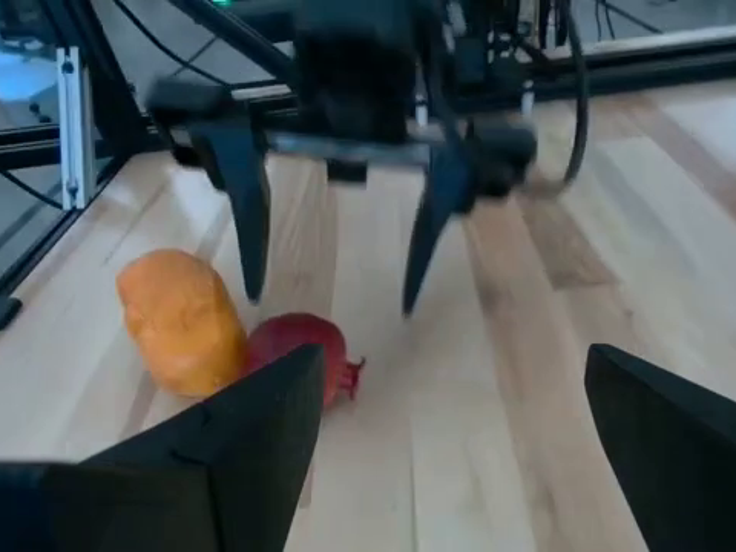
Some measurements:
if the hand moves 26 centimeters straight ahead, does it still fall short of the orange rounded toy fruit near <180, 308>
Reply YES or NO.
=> NO
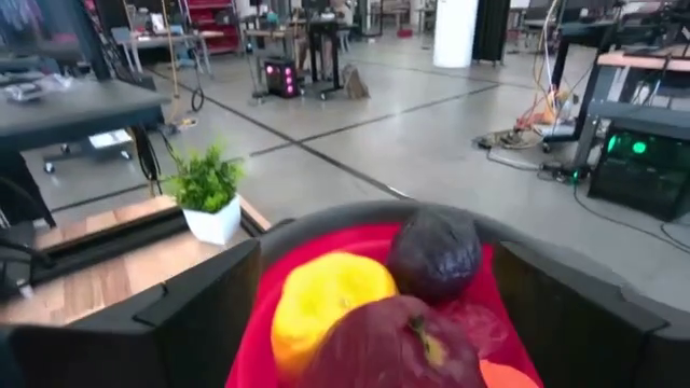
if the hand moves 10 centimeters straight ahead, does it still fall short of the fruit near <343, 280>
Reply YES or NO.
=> NO
